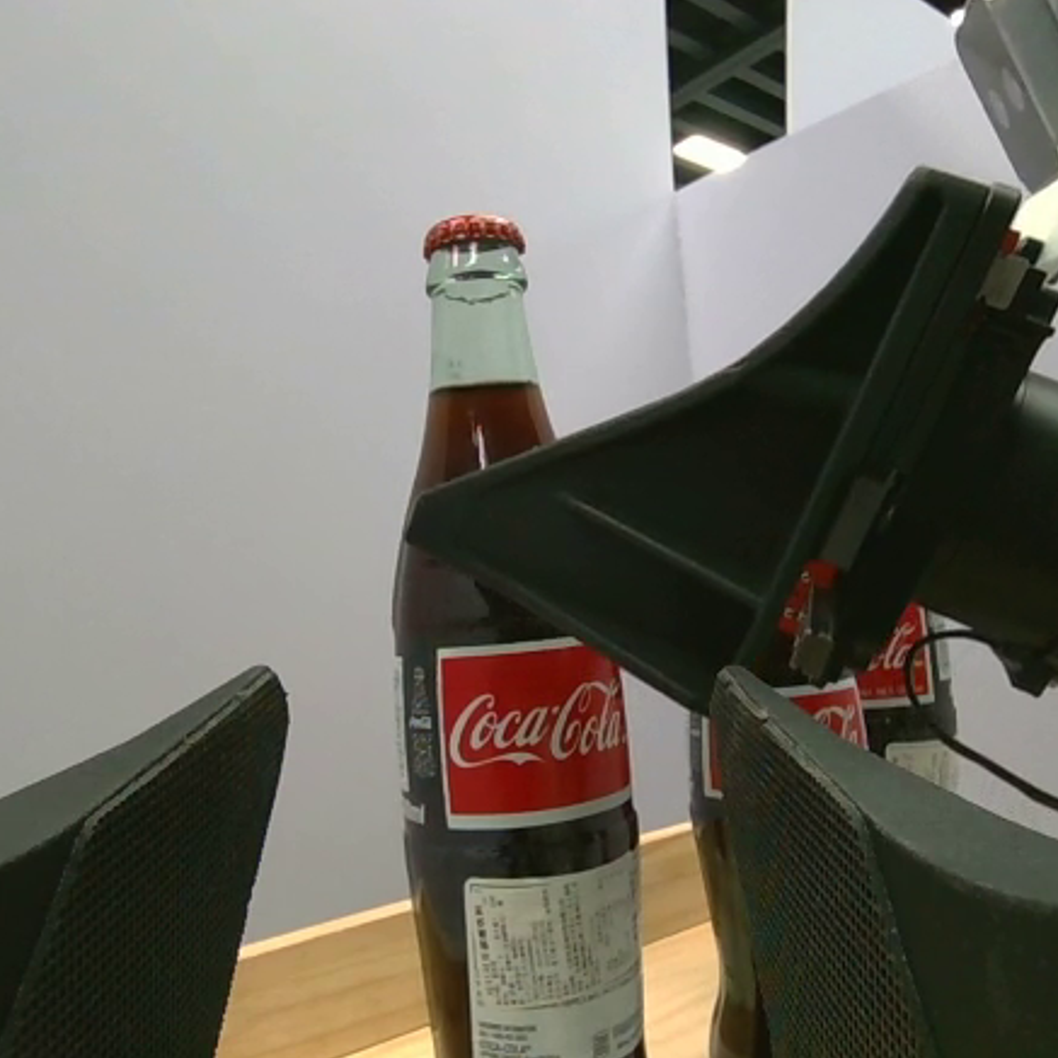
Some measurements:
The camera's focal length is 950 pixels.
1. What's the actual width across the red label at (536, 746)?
48 millimetres
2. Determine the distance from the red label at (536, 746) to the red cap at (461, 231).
137 millimetres
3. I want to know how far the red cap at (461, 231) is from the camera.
254 millimetres
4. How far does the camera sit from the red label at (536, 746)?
232 millimetres
